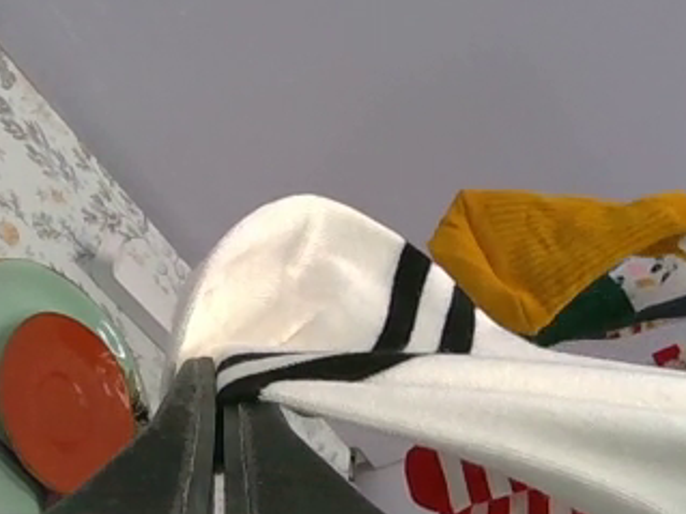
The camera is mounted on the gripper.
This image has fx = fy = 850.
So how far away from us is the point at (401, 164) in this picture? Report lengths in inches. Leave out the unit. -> 28.0
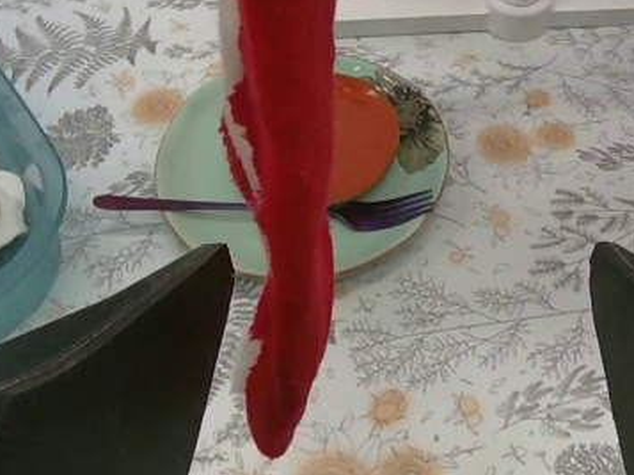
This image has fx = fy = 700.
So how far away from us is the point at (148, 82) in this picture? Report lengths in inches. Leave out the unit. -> 22.1
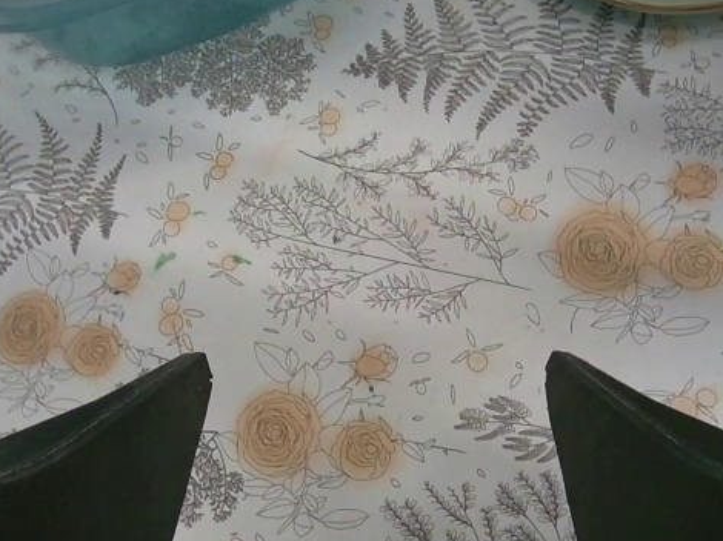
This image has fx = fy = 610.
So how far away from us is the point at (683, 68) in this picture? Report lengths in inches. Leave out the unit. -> 11.7
